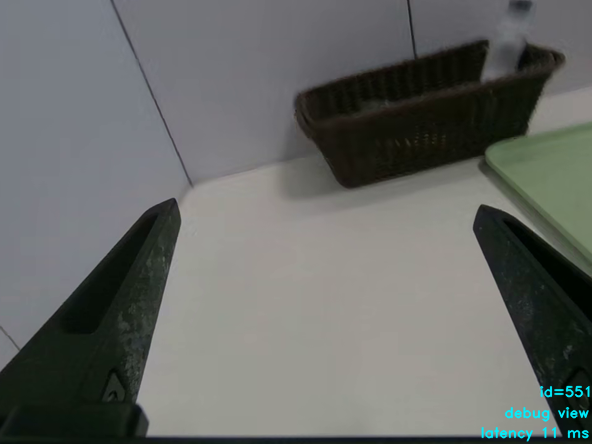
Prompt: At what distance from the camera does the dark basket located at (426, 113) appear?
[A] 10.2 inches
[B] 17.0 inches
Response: B

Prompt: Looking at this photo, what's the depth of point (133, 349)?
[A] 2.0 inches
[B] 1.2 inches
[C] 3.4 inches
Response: C

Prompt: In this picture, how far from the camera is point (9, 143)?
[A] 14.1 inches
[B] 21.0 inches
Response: A

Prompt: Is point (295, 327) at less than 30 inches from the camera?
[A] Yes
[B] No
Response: A

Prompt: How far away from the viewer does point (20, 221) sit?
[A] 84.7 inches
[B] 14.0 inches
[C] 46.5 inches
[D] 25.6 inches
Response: B

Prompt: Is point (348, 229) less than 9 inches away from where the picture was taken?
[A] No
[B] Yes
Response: A

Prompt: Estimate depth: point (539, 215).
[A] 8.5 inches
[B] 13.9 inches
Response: B

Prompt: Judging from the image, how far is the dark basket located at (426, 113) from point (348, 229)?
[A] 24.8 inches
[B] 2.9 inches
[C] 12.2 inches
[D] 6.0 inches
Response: D

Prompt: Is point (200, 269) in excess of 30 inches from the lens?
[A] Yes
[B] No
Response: B

